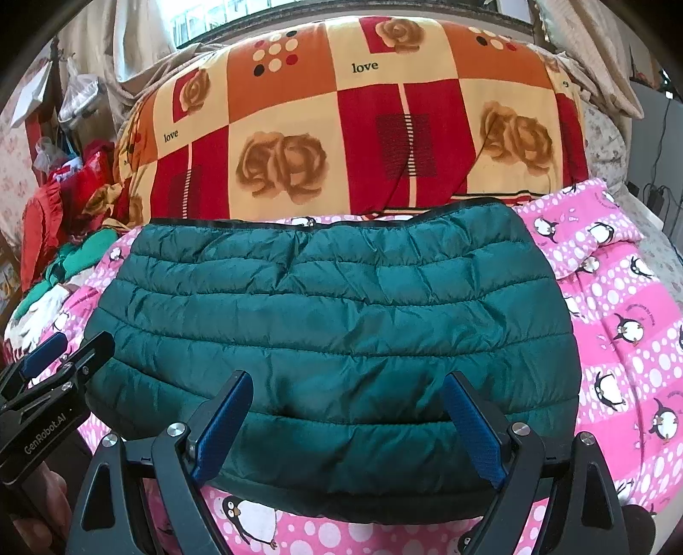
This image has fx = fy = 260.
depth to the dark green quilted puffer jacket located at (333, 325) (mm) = 165
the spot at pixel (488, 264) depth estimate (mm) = 180
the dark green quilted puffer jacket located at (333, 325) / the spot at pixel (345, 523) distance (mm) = 140
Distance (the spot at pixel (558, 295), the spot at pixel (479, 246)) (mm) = 79
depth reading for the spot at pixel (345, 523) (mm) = 132
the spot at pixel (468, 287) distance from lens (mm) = 181
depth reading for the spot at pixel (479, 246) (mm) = 193
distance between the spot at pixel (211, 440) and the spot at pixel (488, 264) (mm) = 204
